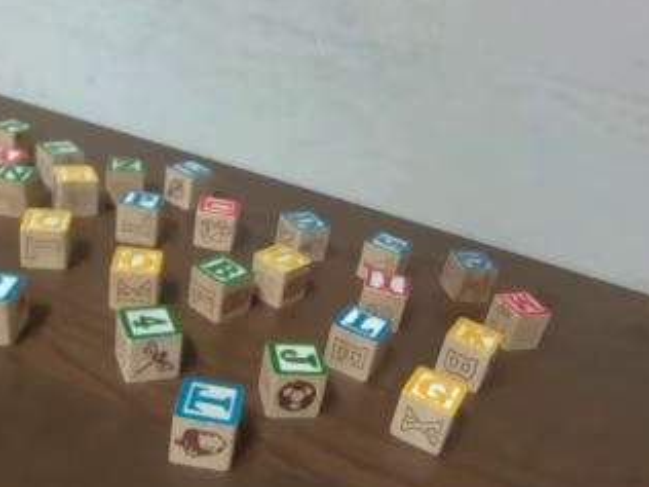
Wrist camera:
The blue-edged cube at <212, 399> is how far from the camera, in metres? approx. 0.321 m
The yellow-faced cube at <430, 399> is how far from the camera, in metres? approx. 0.356 m
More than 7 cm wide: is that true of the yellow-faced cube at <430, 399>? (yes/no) no
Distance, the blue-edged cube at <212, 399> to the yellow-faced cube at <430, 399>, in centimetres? approx. 11.7 cm
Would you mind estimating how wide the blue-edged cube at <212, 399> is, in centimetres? approx. 3.1 cm
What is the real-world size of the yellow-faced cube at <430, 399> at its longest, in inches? approx. 1.6 in
